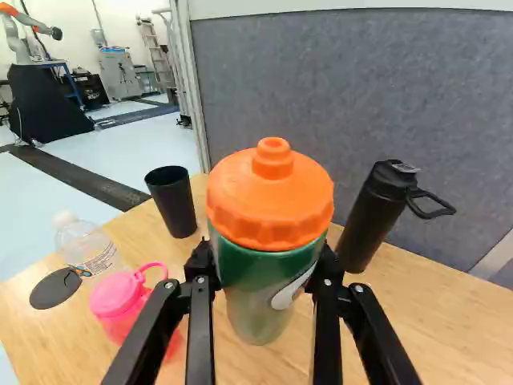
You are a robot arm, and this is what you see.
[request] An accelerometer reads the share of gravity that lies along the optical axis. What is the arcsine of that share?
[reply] About 36°
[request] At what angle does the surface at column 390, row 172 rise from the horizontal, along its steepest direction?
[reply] About 44°
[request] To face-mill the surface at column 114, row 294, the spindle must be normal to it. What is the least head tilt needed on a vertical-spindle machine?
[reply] About 1°
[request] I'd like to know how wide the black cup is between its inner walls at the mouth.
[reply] About 8.3 cm
